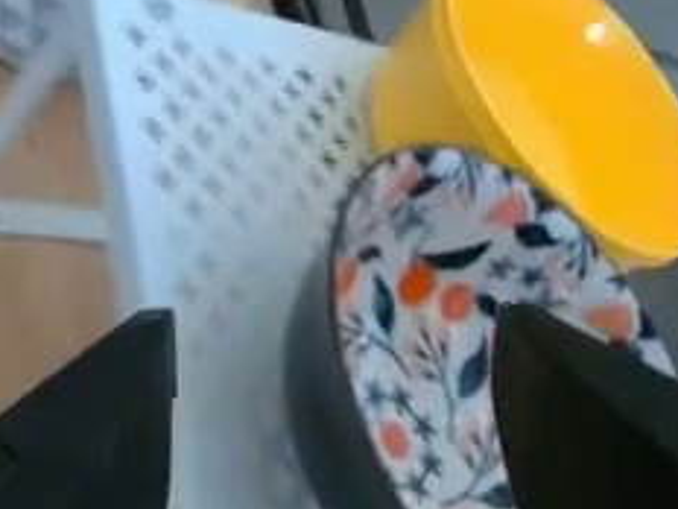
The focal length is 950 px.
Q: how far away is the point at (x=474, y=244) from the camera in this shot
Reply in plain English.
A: The point at (x=474, y=244) lies at roughly 25.5cm from the camera.
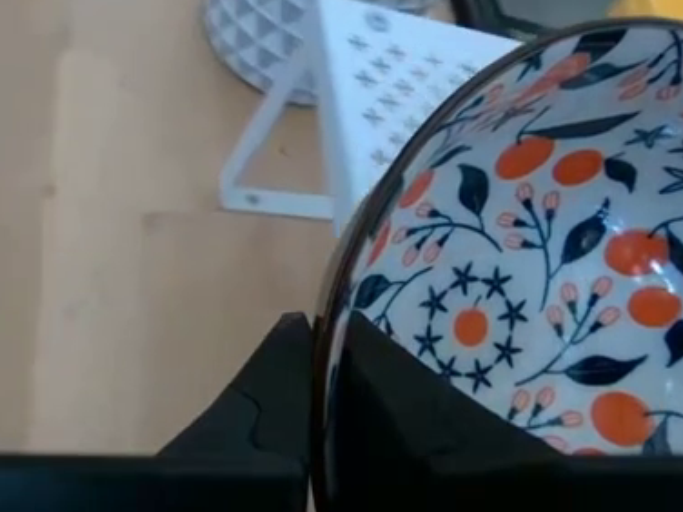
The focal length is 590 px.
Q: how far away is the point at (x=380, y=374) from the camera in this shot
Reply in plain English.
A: The point at (x=380, y=374) lies at roughly 8.1cm from the camera.
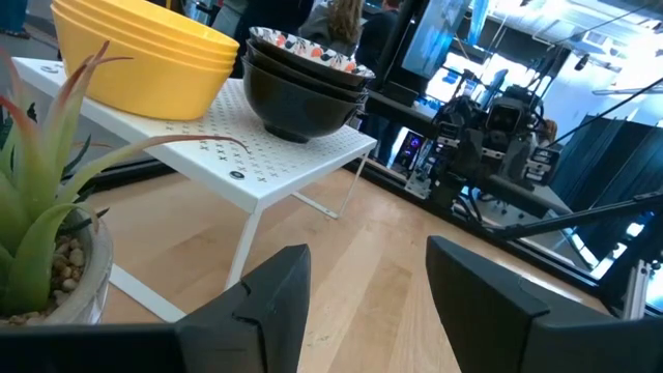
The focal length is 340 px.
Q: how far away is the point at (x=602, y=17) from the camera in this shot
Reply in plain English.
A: The point at (x=602, y=17) lies at roughly 321.1cm from the camera.
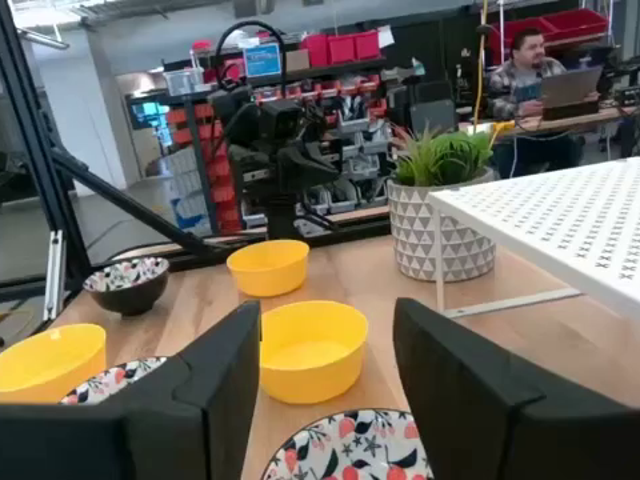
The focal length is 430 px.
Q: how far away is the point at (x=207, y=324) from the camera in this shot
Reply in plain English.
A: The point at (x=207, y=324) lies at roughly 53.1cm from the camera.
